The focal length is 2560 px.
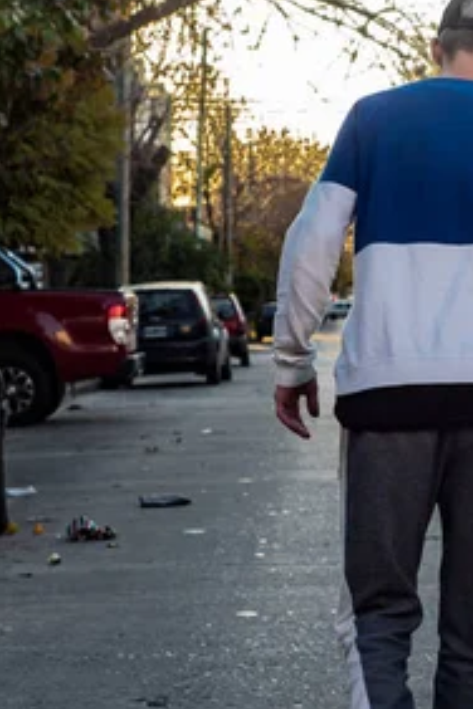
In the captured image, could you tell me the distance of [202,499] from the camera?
1636 centimetres

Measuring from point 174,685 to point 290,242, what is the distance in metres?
3.19

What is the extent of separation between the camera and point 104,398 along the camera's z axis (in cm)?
3538

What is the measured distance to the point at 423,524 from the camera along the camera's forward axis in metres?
5.49

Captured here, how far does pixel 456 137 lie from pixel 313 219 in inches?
13.7

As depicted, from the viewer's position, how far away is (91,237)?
67.7 meters

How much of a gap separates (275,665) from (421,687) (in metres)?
0.67

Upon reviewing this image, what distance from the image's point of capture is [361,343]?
5417mm

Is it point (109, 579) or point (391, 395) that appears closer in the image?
point (391, 395)

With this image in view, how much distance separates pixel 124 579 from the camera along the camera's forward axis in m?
11.8

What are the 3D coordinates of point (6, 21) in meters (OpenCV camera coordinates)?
(-1.79, -2.59, 20.11)

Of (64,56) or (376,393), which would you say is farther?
(64,56)

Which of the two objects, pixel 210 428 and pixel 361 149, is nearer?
pixel 361 149

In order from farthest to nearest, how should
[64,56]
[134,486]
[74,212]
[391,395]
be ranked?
[74,212]
[64,56]
[134,486]
[391,395]

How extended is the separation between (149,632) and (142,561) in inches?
111

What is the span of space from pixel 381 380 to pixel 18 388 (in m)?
22.4

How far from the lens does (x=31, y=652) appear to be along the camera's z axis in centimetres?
930

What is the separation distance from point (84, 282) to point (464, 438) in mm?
56971

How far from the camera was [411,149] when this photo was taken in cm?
539

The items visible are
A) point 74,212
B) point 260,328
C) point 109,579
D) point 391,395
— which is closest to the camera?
point 391,395

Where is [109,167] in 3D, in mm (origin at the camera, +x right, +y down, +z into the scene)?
(-2346, -3464, 47640)

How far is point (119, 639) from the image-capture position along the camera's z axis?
9561mm

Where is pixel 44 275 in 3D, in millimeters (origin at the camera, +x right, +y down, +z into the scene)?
(-3905, -1605, 52262)
